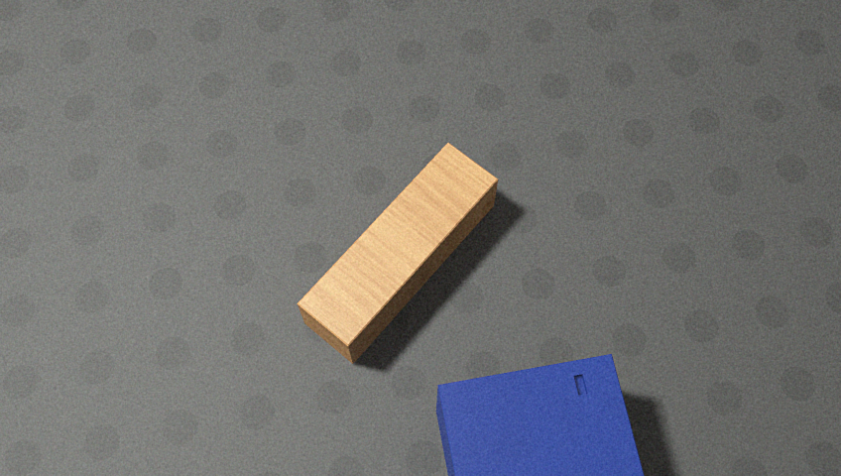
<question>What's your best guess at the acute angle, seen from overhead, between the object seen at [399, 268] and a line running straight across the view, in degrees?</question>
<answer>50</answer>
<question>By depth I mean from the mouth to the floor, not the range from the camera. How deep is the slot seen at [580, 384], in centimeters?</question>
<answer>0.4</answer>
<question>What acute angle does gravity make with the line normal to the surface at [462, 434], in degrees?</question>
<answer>0</answer>
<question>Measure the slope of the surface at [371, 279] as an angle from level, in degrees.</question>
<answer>0</answer>
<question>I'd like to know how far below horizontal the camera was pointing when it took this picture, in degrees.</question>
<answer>68</answer>
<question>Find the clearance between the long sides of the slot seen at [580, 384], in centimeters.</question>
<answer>0.5</answer>
